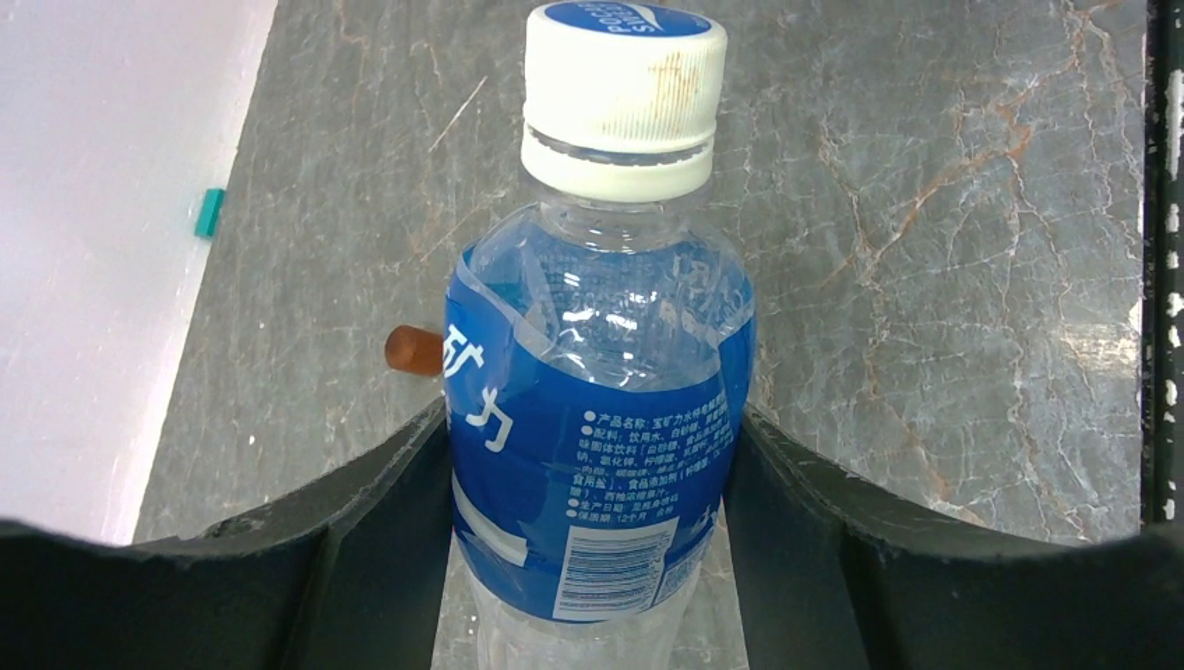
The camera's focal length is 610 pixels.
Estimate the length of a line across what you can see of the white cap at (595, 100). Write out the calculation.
Actual size ≈ 2.8 cm
Edges: (527, 97), (717, 107)
Apparent size = sqrt((717 - 527)^2 + (107 - 97)^2) = 190 px
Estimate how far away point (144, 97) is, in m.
0.56
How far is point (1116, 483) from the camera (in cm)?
21.7
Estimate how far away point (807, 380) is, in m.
0.28
